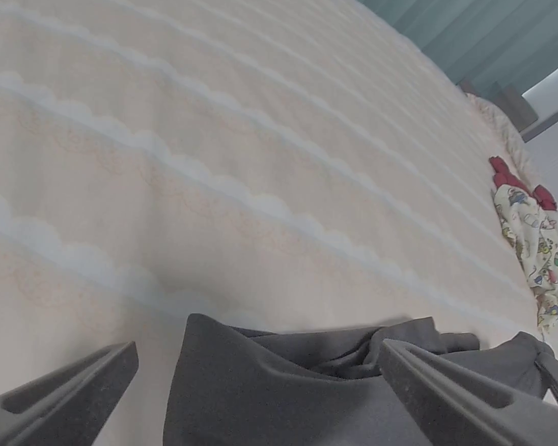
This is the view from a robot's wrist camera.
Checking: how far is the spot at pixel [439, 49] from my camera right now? About 1169 mm from the camera.
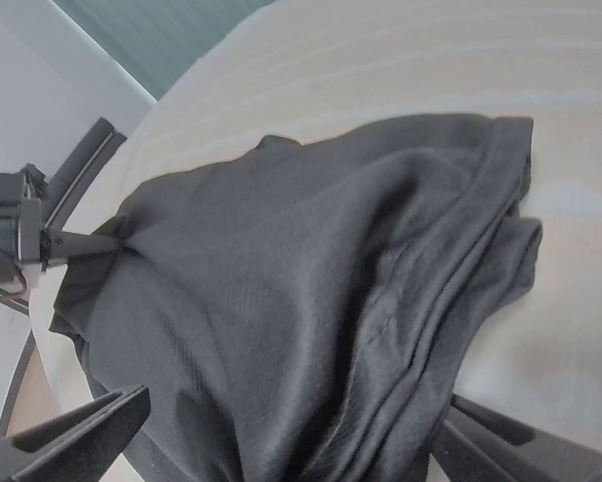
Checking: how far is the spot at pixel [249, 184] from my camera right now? About 145 mm from the camera.
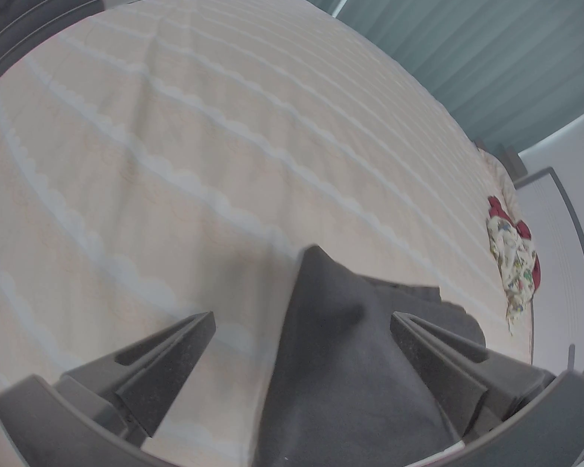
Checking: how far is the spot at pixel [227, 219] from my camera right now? About 138 mm from the camera.
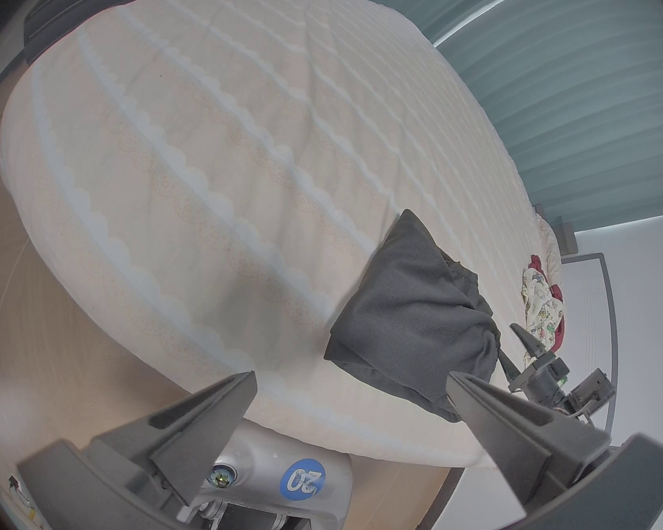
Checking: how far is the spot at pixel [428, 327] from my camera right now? About 193 mm from the camera.
